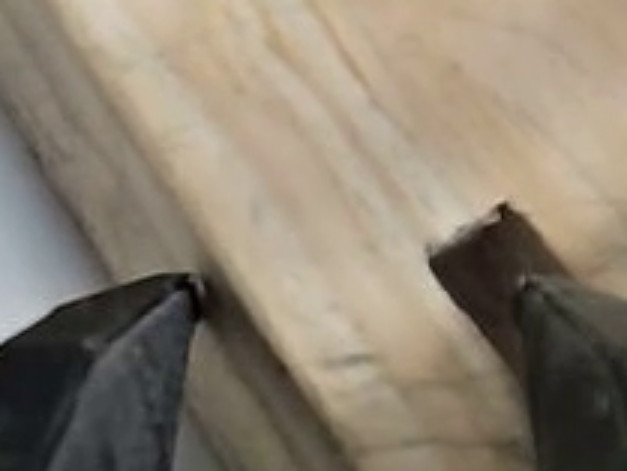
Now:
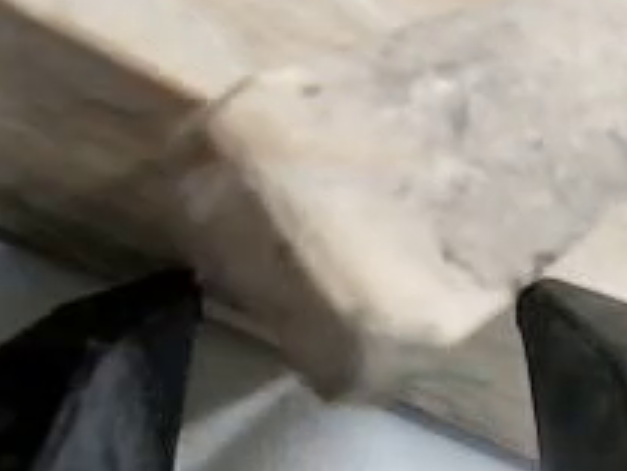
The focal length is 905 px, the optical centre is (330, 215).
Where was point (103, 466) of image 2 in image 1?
on the gripper
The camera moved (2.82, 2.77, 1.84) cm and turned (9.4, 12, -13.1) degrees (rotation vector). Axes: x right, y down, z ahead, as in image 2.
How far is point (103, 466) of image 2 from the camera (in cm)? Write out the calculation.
Match in image 1: it moves with the camera, so can't triangulate
Depth by eye: about 6.8 cm
